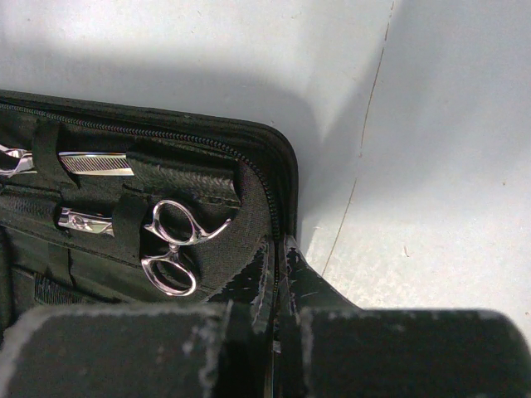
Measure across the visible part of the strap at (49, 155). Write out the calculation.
Physical span ≈ 3.3 cm
Edge pixels: (39, 119), (58, 182)
Apparent span = √((58 − 39)² + (182 − 119)²) = 66 px
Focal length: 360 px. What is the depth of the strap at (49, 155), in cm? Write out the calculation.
Distance from the camera = focal length × physical span / apparent span = 360 × 3.3 / 66 = 18.0 cm
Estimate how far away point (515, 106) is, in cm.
11.0
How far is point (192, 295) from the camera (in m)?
0.19
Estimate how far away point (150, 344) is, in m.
0.03
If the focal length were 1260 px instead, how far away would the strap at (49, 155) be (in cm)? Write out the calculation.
Distance from the camera = focal length × physical span / apparent span = 1260 × 3.3 / 66 = 63.0 cm
